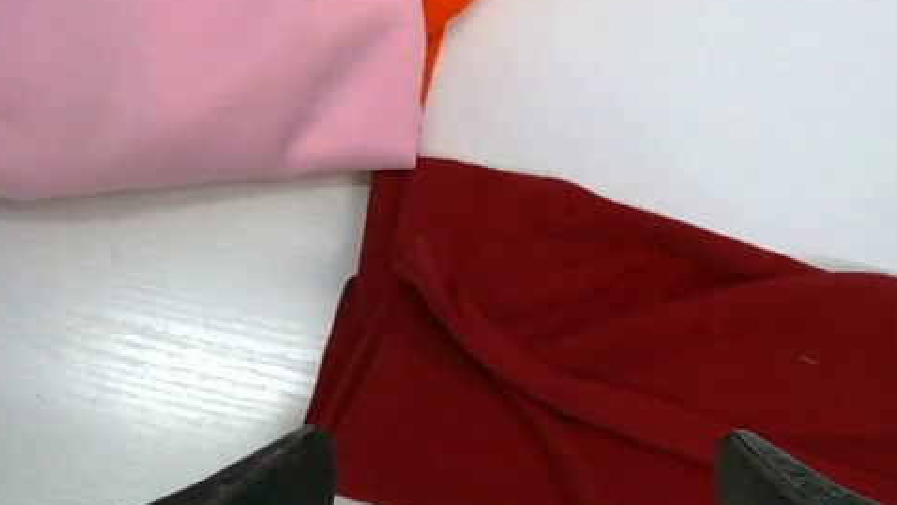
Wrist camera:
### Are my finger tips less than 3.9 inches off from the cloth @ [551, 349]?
nope

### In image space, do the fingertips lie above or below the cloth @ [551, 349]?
below

